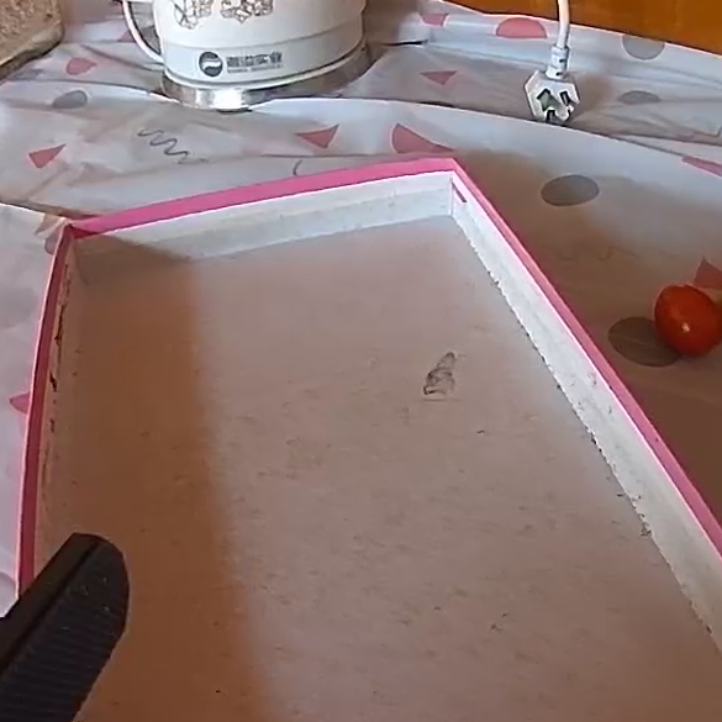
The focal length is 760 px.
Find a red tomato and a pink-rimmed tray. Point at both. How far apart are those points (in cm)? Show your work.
Red tomato: pixel (691, 322), depth ≈ 28.2 cm
Pink-rimmed tray: pixel (444, 668), depth ≈ 18.9 cm
Offset in the image plane ≈ 13.3 cm
Depth offset = 28.2 - 18.9 = 9.3 cm
Straight-line distance = sqrt(offset in the image plane^2 + depth offset^2) = sqrt(13.3^2 + 9.3^2) = 16.2 cm
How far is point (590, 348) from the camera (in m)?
0.250
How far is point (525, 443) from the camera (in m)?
0.252
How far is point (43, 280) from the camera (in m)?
0.325
